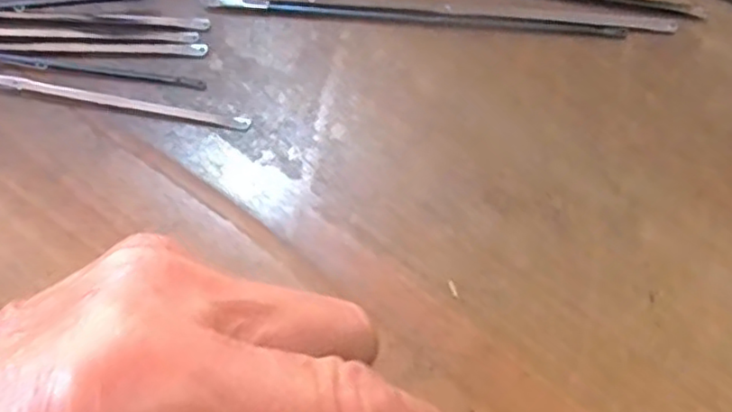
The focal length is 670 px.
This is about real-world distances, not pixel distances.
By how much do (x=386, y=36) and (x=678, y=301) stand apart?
0.15 metres

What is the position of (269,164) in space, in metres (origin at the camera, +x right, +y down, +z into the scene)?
(-0.038, -0.016, 0.259)

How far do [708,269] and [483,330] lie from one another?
87 mm

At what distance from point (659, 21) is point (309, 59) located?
143 mm

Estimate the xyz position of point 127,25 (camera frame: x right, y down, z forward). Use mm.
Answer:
(-97, -73, 261)

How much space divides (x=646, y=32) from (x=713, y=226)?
0.265ft

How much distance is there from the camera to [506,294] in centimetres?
25.2

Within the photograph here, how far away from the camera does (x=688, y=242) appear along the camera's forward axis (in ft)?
0.85

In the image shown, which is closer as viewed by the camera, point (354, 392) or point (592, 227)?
point (354, 392)

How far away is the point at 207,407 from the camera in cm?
11.5

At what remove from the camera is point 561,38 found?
0.27m

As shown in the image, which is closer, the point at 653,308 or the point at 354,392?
the point at 354,392

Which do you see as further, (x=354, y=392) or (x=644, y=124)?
(x=644, y=124)

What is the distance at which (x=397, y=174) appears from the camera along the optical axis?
256 millimetres

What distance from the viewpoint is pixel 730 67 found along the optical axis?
0.895 feet

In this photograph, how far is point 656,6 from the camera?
27.7cm

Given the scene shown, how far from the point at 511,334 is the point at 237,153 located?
123 mm

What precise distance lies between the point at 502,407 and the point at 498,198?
0.07 m

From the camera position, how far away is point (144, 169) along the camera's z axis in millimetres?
254

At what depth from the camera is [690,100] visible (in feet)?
0.88

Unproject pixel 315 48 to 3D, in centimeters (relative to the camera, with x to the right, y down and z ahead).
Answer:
(-2.1, -6.5, 26.9)
